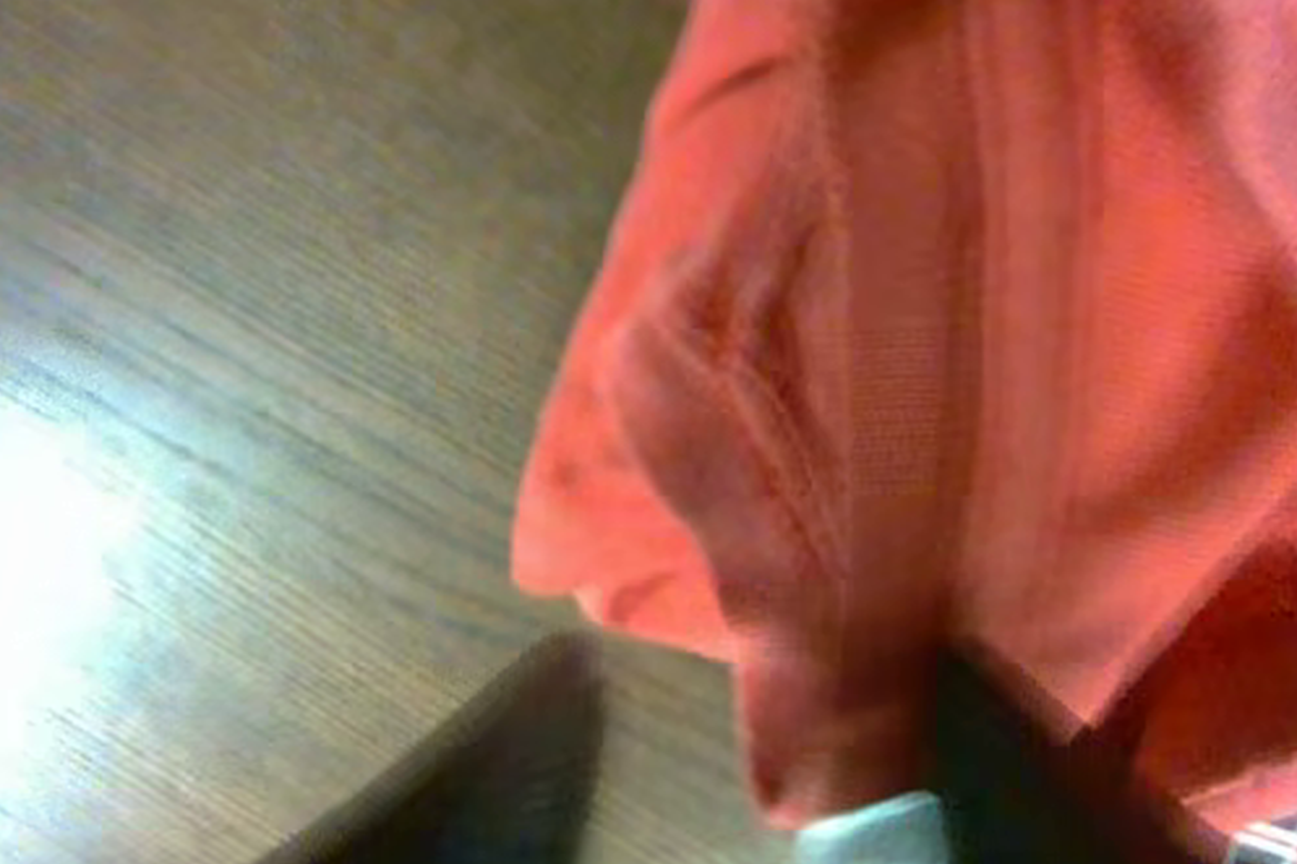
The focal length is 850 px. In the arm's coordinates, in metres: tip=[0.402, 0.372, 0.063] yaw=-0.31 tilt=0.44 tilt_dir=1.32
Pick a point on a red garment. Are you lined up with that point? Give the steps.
Red garment: pixel (1086, 364)
Where the gripper would land: (764, 733)
Error right in the image ≈ 0.038 m
Error up in the image ≈ 0.047 m
Image right, in the arm's axes = (cos(yaw), sin(yaw)) = (cos(-0.31), sin(-0.31)) = (0.952, -0.305)
Image up, in the arm's axes = (-sin(yaw), cos(yaw)) = (0.305, 0.952)
Move = error right · image right + error up · image up = 0.038 · (0.952, -0.305) + 0.047 · (0.305, 0.952) = (0.051, 0.033) m
New position = tip + move = (0.402, 0.372) + (0.051, 0.033) = (0.453, 0.405) m
Distance to move = √(0.051² + 0.033²) = 0.061 m
Lined up (within 0.02 m)? 0.061 ≥ 0.02, so no
